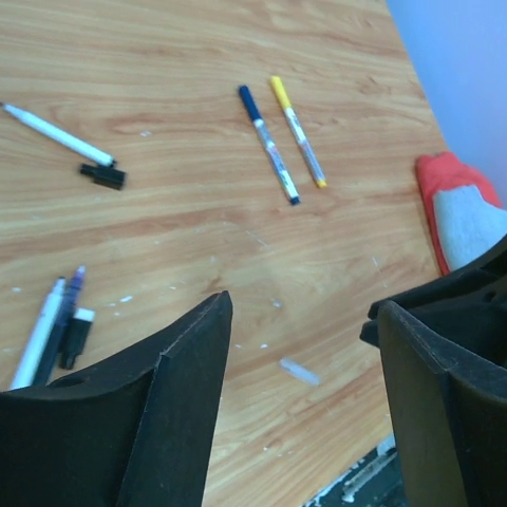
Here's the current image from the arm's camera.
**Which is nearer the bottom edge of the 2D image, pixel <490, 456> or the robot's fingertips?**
pixel <490, 456>

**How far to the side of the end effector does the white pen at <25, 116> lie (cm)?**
21.2 cm to the left

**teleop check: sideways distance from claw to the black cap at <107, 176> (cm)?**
15.9 cm to the left

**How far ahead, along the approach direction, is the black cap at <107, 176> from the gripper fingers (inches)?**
6.7 in

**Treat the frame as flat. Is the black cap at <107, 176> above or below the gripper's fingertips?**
above

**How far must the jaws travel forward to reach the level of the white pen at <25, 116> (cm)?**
18.9 cm

